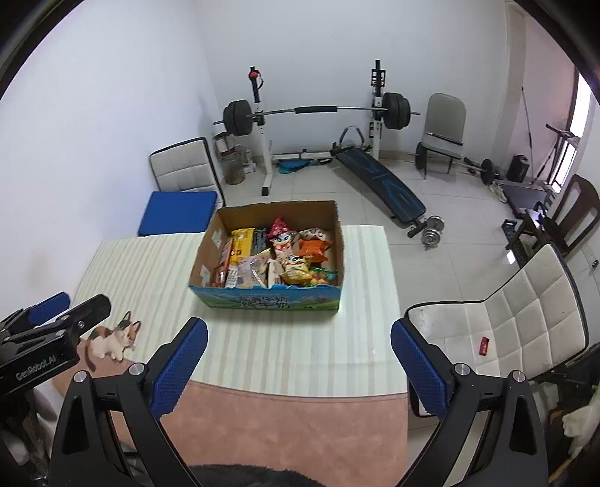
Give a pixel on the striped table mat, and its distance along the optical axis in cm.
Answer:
[285,356], 45.8 cm

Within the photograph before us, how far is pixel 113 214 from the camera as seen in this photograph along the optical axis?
855mm

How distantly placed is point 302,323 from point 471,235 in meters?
1.68

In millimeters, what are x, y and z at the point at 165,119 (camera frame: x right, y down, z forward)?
(-853, -876, 1133)

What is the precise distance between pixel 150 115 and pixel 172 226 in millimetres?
734

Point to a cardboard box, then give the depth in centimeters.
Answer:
(208, 247), 56.0 centimeters

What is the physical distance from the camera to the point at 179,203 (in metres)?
1.12

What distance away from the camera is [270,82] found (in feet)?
5.21

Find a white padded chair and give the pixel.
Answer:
(506,322)

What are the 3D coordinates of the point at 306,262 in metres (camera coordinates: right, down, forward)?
(0.022, 0.018, 0.534)

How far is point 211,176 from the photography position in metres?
1.17

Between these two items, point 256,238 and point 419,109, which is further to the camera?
point 419,109

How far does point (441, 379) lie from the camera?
6.3 centimetres

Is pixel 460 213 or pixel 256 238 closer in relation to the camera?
pixel 256 238

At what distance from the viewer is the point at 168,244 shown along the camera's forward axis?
0.71 m

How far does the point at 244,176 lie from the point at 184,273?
1.74 meters

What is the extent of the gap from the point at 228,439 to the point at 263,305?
315mm

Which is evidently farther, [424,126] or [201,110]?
[424,126]

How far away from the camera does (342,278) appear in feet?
1.48

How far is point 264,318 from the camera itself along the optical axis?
516 millimetres
